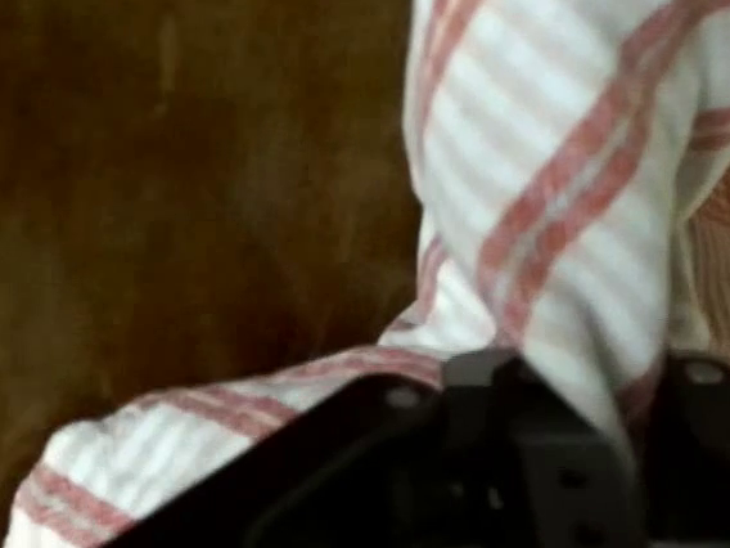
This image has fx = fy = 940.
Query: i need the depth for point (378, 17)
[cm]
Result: About 16.8 cm.
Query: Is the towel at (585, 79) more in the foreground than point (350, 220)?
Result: Yep.
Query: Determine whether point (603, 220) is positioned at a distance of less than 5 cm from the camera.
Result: Nope.
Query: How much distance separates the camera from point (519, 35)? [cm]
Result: About 10.1 cm.
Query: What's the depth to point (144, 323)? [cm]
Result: About 16.4 cm.
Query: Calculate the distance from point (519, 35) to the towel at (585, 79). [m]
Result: About 0.009 m.
